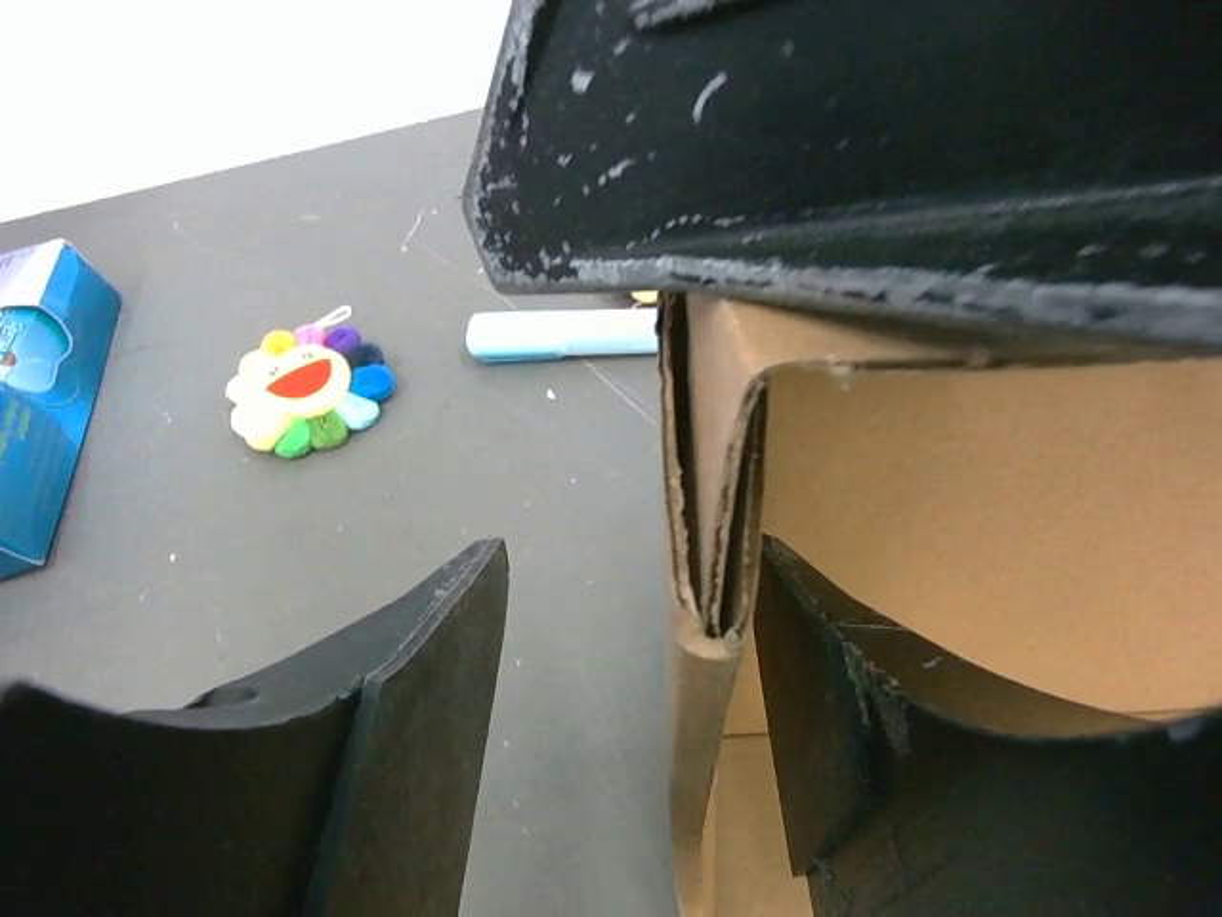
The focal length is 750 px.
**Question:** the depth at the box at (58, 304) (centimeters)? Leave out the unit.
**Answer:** 35.8

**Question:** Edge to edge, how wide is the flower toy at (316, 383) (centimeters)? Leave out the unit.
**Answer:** 6.9

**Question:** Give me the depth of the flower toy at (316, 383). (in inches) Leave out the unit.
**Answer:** 13.0

